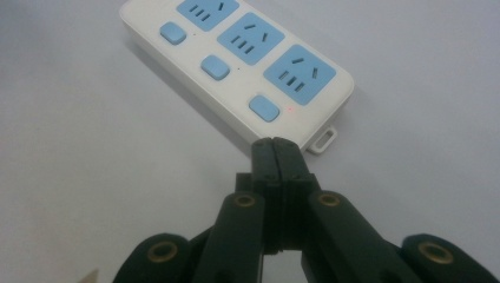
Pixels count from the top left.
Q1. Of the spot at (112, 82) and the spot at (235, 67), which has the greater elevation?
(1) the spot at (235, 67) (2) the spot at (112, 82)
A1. 1

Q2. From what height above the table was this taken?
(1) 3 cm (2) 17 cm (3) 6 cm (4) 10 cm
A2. 2

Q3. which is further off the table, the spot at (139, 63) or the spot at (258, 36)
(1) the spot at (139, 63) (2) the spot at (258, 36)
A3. 2

